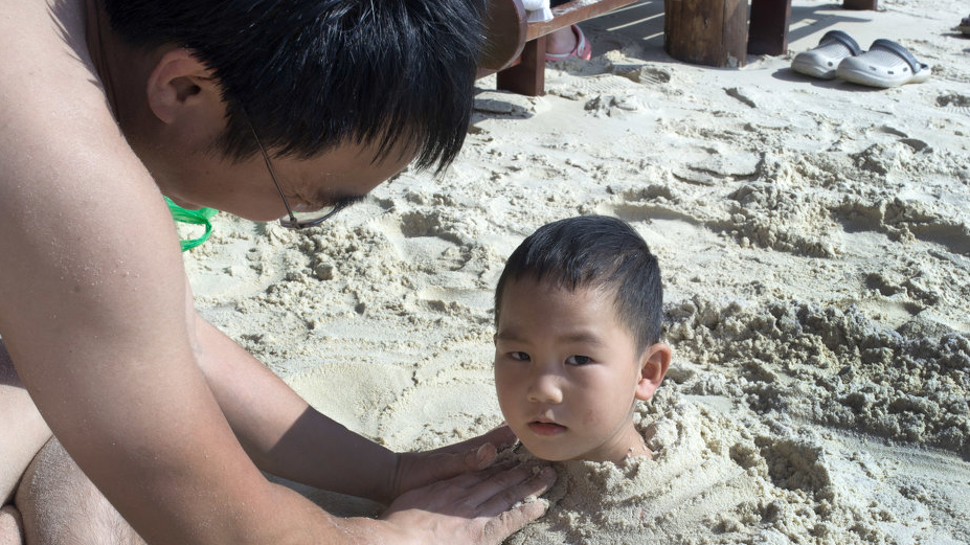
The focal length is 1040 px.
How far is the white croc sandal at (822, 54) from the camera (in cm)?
491.4
